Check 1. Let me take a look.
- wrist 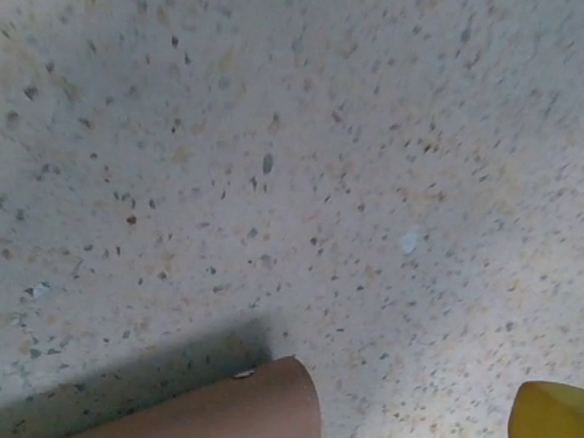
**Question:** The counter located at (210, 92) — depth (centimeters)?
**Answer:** About 13.6 cm from the camera.

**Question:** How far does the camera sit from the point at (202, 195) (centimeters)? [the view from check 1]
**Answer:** Depth: 14.1 cm.

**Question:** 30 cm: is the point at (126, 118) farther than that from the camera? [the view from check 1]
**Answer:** no

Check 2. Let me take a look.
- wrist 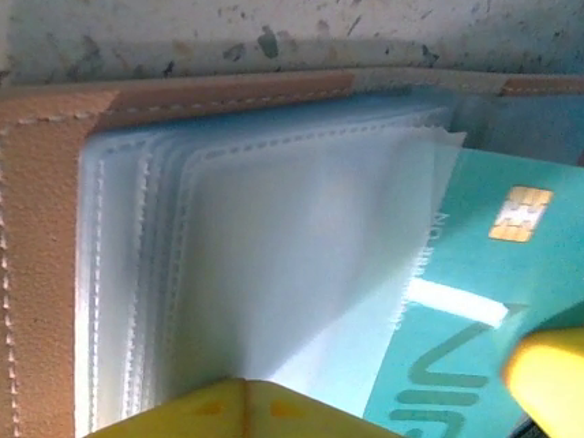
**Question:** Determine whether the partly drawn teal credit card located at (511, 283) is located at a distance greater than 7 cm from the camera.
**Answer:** yes

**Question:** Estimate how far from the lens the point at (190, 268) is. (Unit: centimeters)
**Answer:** Depth: 7.0 cm.

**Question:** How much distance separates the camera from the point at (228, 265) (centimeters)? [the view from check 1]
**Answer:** Close to 14.9 cm.

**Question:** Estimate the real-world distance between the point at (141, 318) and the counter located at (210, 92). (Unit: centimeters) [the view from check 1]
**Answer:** Around 6.2 cm, point to point.

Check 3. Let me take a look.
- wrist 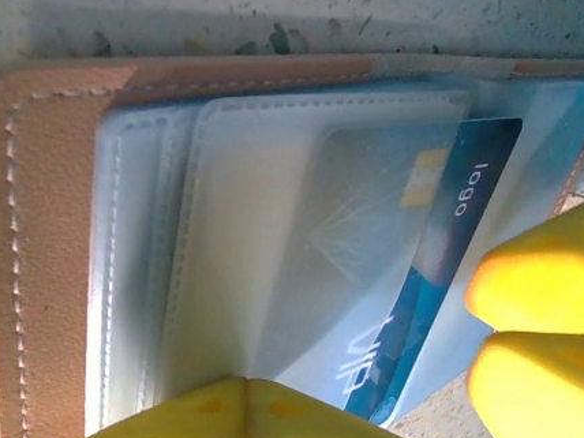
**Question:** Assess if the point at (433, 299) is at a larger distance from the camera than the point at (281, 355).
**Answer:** yes

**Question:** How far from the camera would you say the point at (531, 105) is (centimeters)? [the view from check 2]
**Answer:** Depth: 12.3 cm.

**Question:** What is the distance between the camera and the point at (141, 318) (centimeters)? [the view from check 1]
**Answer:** 13.8 cm, roughly.

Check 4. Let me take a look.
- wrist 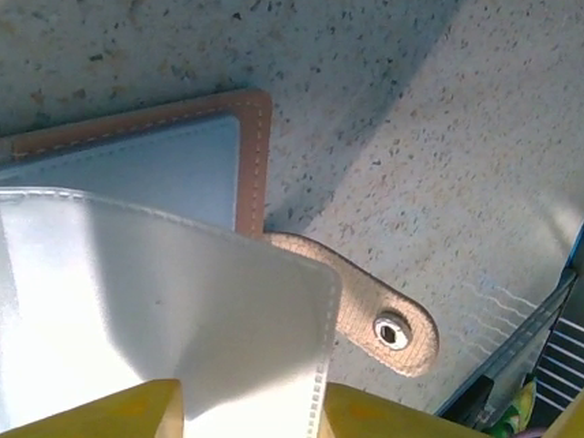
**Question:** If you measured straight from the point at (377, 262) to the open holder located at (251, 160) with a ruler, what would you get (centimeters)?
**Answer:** I get 9.8 cm.

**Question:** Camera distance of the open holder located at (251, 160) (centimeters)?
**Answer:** Approximately 12.9 cm.

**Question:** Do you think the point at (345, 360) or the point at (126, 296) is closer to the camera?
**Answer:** The nearer one is the point at (126, 296).

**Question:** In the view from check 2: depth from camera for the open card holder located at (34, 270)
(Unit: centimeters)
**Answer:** Its depth is about 6.3 cm.

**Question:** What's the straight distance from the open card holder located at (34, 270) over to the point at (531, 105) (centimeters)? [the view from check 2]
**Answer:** Looks like 10.9 cm.

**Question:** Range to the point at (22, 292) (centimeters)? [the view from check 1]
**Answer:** Maybe 12.0 cm.

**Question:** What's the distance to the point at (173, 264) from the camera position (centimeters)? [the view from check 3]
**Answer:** About 6.9 cm.

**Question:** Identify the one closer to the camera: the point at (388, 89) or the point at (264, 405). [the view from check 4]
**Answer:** That would be the point at (264, 405).

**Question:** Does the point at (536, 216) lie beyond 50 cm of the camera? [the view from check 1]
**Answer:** no

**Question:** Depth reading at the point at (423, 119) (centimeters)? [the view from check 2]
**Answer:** The depth is 9.0 cm.

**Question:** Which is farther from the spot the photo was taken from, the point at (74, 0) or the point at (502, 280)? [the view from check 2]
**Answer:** It's the point at (502, 280).

